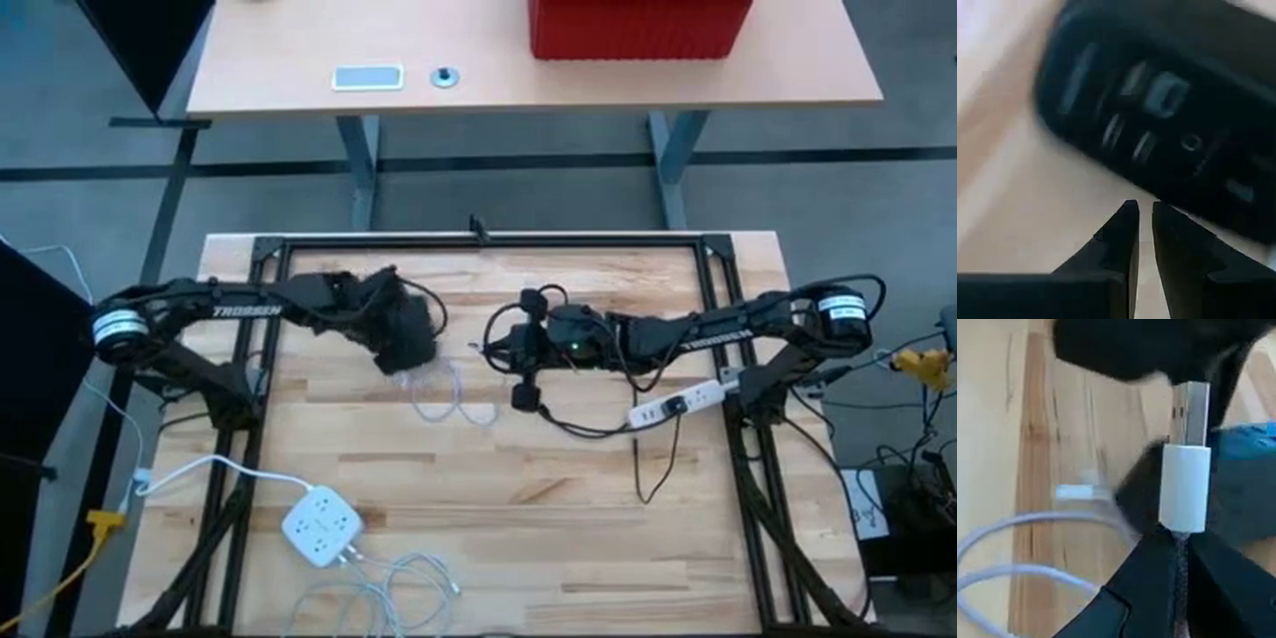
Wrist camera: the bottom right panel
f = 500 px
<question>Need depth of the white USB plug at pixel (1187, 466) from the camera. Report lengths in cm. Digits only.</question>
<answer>9.8</answer>
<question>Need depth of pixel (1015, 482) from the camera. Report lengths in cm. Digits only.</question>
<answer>32.6</answer>
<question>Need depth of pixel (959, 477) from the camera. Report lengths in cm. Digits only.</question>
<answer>32.2</answer>
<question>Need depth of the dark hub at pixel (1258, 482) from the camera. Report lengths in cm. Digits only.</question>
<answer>28.2</answer>
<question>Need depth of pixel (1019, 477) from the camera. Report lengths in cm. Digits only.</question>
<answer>33.0</answer>
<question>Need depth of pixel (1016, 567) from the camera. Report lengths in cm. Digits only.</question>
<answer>28.4</answer>
